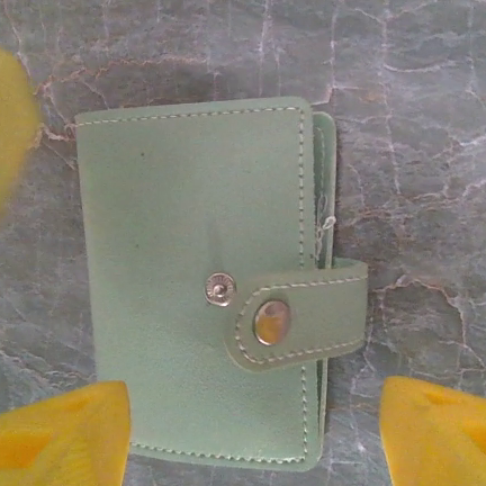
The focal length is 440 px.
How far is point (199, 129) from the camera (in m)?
0.127
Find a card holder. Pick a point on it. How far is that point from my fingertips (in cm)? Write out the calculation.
Where the fingertips would meet: at (252, 398), depth ≈ 9.3 cm
Card holder: at (196, 293), depth ≈ 13.0 cm
Forward = object depth − fingertip depth = 13.0 − 9.3 = 3.7 cm
Right of the fingertips ≈ -1.6 cm
Down from the fingertips ≈ -1.7 cm
Distance = √(forward² + right² + down²) = √(3.7² + (-1.6)² + (-1.7)²) = 4.4 cm
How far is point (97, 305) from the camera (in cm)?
14.1
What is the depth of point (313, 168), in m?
0.123
